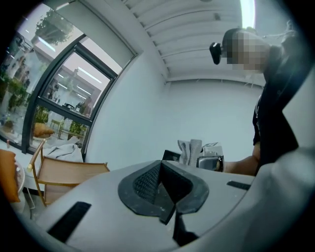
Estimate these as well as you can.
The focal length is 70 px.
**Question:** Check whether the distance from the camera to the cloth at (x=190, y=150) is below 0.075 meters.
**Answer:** No.

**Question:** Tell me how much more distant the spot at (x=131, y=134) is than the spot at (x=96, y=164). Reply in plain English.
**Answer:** Along the optical axis, the spot at (x=131, y=134) is offset behind the spot at (x=96, y=164) by 0.576 meters.

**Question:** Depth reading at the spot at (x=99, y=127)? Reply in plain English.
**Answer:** Measured from the camera, the spot at (x=99, y=127) is 0.753 meters away.

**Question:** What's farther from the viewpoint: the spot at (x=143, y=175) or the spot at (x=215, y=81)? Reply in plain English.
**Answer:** In this photo, of the spot at (x=143, y=175) and the spot at (x=215, y=81), the more distant one is the spot at (x=215, y=81).

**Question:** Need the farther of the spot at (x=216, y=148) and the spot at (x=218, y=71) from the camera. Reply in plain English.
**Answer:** Of the spot at (x=216, y=148) and the spot at (x=218, y=71), the more distant from the viewpoint is the spot at (x=218, y=71).

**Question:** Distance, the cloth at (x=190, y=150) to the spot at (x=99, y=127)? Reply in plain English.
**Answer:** Taking depth into account, the cloth at (x=190, y=150) and the spot at (x=99, y=127) are 0.988 meters apart.

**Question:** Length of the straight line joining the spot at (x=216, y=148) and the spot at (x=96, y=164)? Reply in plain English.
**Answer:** Between the spot at (x=216, y=148) and the spot at (x=96, y=164), the distance is 1.005 meters.

